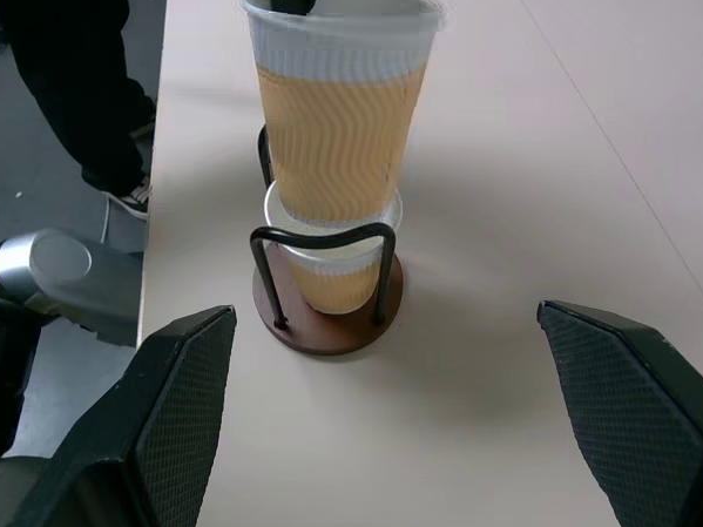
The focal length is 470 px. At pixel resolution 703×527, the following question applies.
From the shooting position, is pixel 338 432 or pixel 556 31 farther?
pixel 556 31

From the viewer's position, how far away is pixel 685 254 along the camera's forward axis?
0.342 meters

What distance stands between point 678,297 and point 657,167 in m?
0.118

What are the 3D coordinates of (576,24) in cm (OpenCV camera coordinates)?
(23.2, -24.7, 47.8)

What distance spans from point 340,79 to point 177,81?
32.4cm

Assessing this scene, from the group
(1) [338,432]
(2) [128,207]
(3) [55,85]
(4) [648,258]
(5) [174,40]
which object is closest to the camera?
(1) [338,432]

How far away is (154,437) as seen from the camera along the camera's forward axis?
0.204ft

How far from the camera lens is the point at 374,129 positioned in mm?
178

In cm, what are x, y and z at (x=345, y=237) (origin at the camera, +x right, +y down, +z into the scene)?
(-0.3, -1.1, 20.4)

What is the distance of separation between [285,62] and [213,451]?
5.04 inches

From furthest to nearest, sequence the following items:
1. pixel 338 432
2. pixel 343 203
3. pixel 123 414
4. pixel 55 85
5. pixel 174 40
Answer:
pixel 55 85 → pixel 174 40 → pixel 338 432 → pixel 343 203 → pixel 123 414

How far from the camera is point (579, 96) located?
1.386 ft

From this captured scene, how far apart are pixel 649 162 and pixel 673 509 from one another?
393mm

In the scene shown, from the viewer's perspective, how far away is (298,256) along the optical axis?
0.235 meters

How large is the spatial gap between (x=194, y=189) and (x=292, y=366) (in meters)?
0.164

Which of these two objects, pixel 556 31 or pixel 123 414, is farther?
pixel 556 31

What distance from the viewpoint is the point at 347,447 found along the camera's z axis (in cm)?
27.2

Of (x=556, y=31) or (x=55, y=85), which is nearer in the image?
(x=556, y=31)

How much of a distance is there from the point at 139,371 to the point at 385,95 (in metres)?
0.132

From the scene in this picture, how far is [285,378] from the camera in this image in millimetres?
290

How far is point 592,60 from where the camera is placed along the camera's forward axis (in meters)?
0.449

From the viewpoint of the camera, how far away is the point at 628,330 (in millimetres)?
79

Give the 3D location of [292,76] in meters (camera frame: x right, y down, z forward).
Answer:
(-0.021, -0.066, 0.162)
